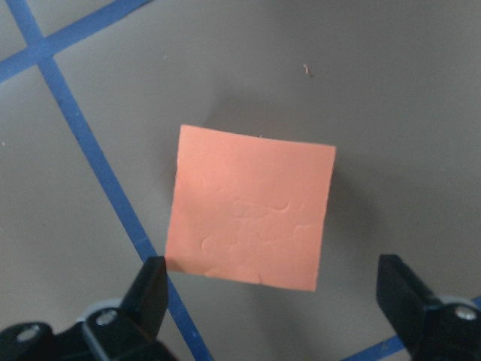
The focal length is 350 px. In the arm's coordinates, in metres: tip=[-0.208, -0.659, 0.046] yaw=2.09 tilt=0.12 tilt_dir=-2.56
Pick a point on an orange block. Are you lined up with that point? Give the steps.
Orange block: pixel (251, 193)
Going straight down, the gripper lands at: (272, 264)
Error right in the picture ≈ -0.009 m
Error up in the picture ≈ 0.035 m
Picture right, in the arm's axes = (cos(yaw), sin(yaw)) = (cos(2.09), sin(2.09)) = (-0.496, 0.868)
Picture up, in the arm's axes = (-sin(yaw), cos(yaw)) = (-0.868, -0.496)
Move = error right * picture right + error up * picture up = -0.009 * (-0.496, 0.868) + 0.035 * (-0.868, -0.496) = (-0.026, -0.025) m
Goal = tip + move = (-0.208, -0.659) + (-0.026, -0.025) = (-0.234, -0.684) m
Length of the move = sqrt((-0.026)^2 + (-0.025)^2) = 0.036 m
Lined up (within 0.02 m)? 0.036 >= 0.02, so no
